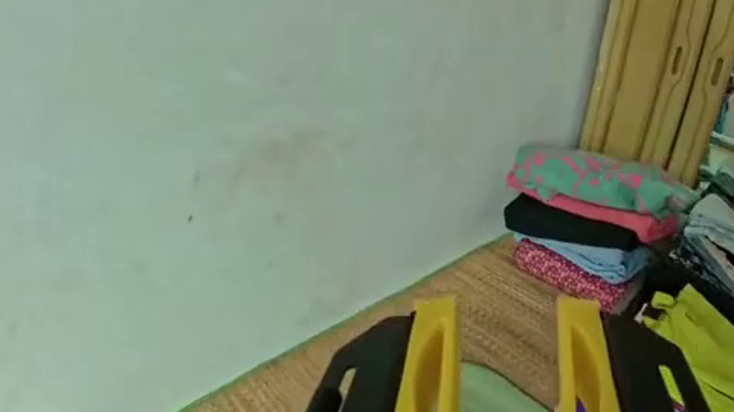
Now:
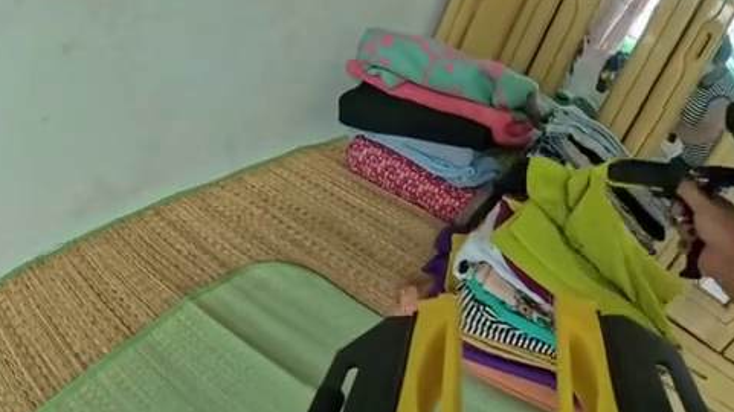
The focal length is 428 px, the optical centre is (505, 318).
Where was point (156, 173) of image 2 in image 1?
[361, 290]
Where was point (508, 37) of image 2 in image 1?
[646, 134]
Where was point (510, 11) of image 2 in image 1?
[645, 103]
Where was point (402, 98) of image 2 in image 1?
[556, 208]
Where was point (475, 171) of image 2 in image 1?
[625, 269]
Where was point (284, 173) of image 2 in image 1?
[463, 275]
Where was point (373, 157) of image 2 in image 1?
[537, 259]
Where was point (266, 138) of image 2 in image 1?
[446, 248]
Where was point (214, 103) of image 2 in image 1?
[401, 231]
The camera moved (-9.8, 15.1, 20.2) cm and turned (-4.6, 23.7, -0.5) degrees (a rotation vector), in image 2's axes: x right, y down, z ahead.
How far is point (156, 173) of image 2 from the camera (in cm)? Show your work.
Same point in image 1: (361, 290)
Lens distortion: too large to triangulate
Depth by eye ≈ 75.2 cm
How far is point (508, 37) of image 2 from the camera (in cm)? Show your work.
Same point in image 1: (646, 134)
Lens distortion: too large to triangulate
Depth by eye ≈ 136.4 cm
